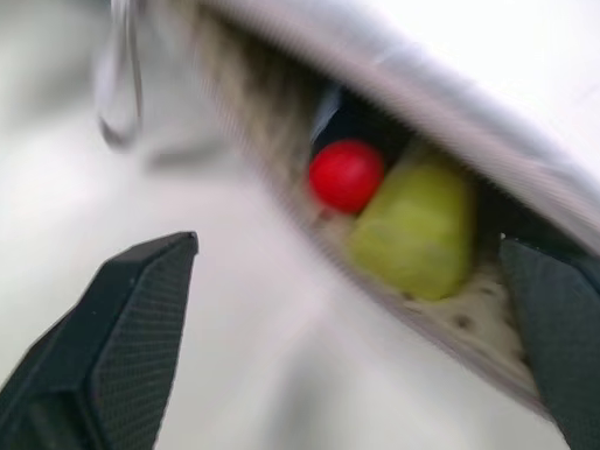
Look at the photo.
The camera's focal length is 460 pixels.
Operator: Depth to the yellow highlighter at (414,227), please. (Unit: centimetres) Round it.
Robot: 11 cm
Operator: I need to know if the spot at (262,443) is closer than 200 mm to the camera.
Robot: yes
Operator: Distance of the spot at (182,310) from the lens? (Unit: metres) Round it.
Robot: 0.09 m
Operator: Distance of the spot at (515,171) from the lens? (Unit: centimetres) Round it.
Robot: 8 cm
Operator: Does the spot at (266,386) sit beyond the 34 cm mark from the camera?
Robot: no
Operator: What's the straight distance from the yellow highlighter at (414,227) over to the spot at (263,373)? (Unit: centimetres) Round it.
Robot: 7 cm
